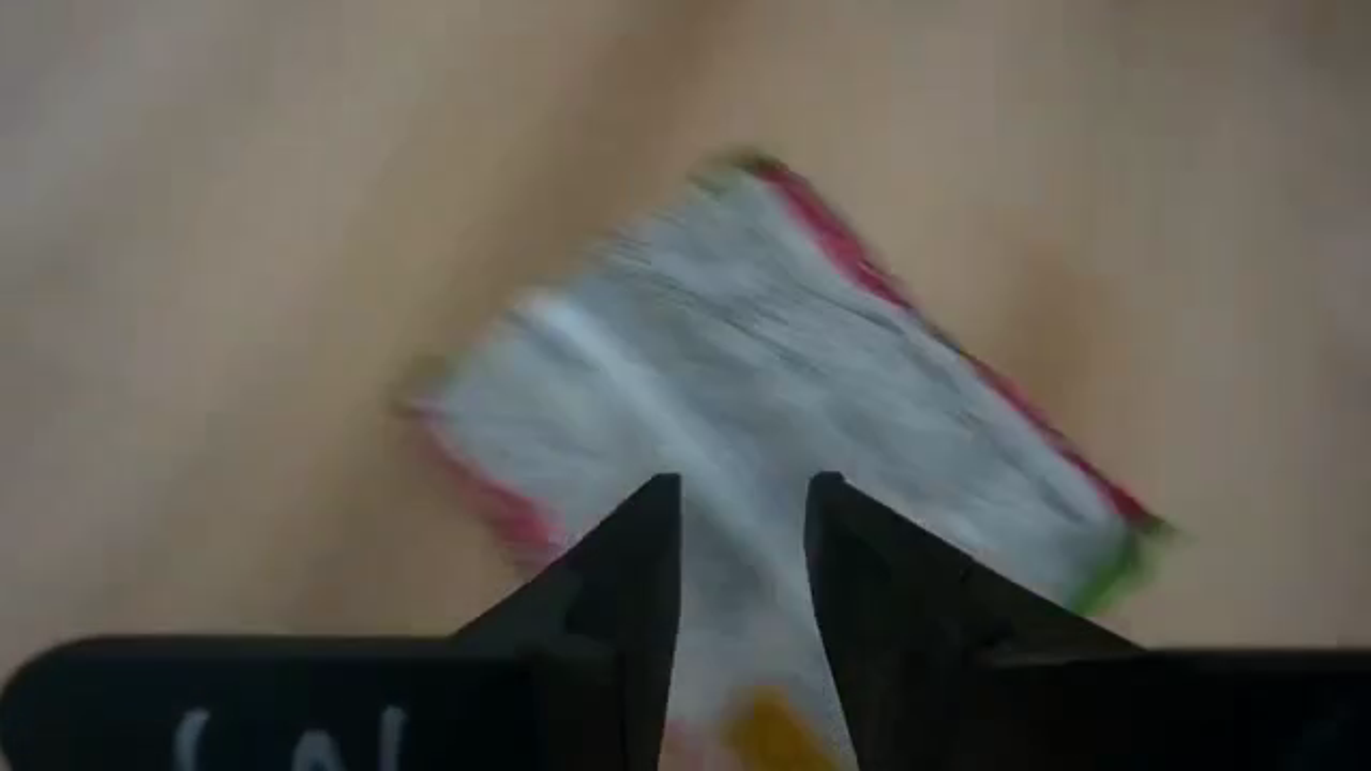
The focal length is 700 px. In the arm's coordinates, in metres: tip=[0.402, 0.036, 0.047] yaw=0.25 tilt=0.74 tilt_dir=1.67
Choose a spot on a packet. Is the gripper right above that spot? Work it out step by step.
Packet: at (782, 463)
Where the gripper would land: (714, 550)
Error right in the picture ≈ 0.014 m
Error up in the picture ≈ 0.018 m
Picture right, in the arm's axes = (cos(yaw), sin(yaw)) = (cos(0.25), sin(0.25)) = (0.969, 0.247)
Picture up, in the arm's axes = (-sin(yaw), cos(yaw)) = (-0.247, 0.969)
Move = error right × picture right + error up × picture up = 0.014 × (0.969, 0.247) + 0.018 × (-0.247, 0.969) = (0.009, 0.021) m
New position = tip + move = (0.402, 0.036) + (0.009, 0.021) = (0.411, 0.057) m
Distance to move = √(0.009² + 0.021²) = 0.023 m
Lined up (within 0.02 m)? 0.023 ≥ 0.02, so no
